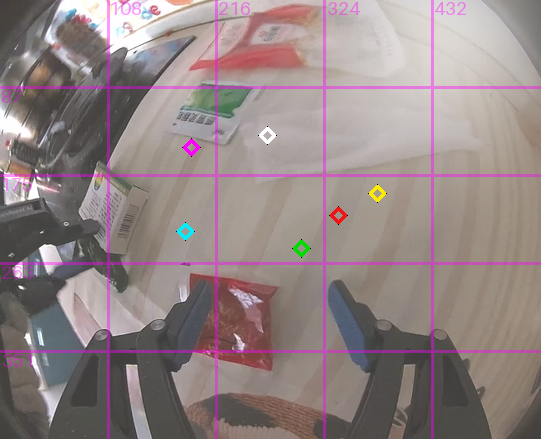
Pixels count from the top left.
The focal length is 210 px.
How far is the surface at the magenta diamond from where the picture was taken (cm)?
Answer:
19.0 centimeters
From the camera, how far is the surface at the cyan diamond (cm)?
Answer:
17.8 centimeters
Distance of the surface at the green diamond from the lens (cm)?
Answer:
15.3 centimeters
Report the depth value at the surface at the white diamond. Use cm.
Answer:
17.2 centimeters
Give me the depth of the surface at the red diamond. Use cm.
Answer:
15.1 centimeters
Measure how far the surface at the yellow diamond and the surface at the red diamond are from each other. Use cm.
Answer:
3.7 centimeters
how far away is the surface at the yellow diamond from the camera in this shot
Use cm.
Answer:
14.7 centimeters
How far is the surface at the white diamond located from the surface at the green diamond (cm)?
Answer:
10.0 centimeters
